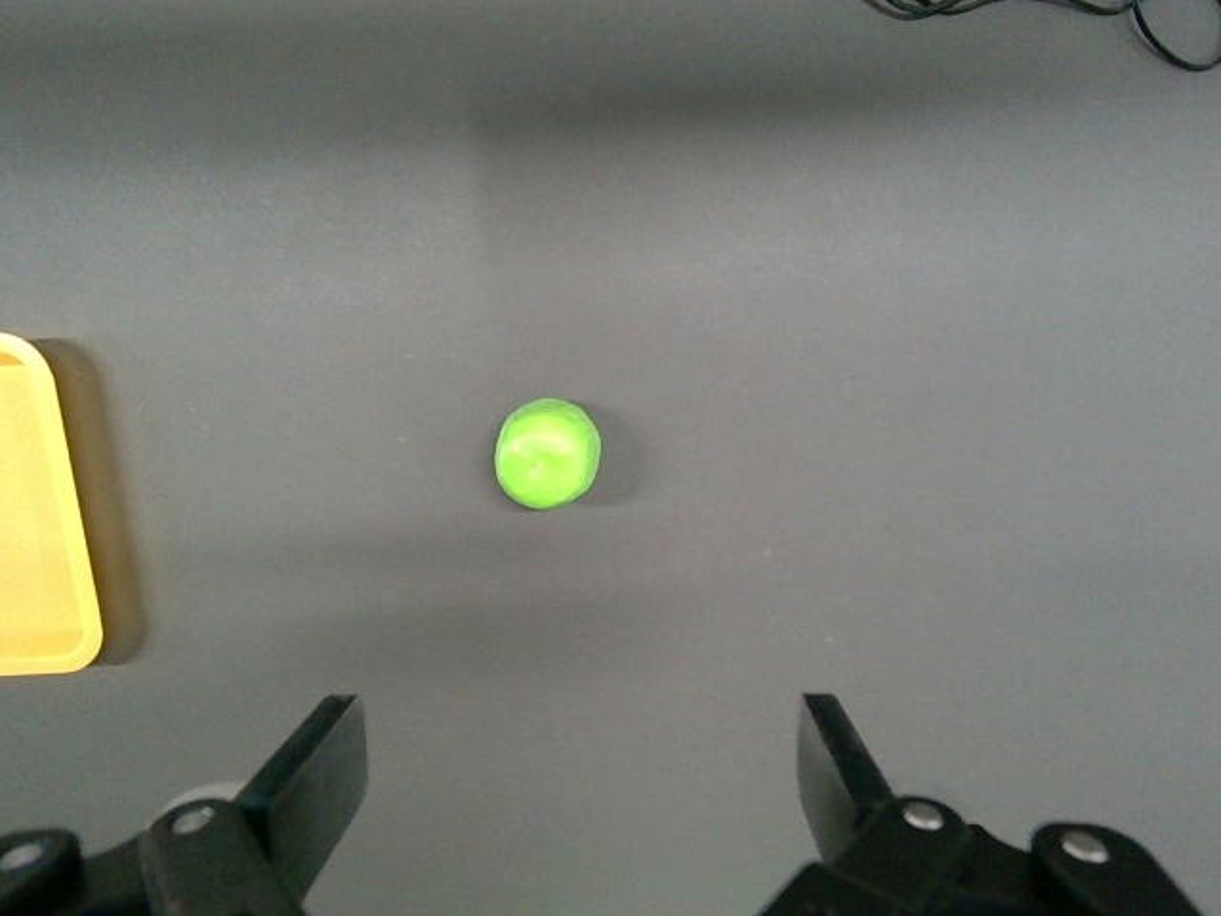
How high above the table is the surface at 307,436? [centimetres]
It's 0.0 centimetres up.
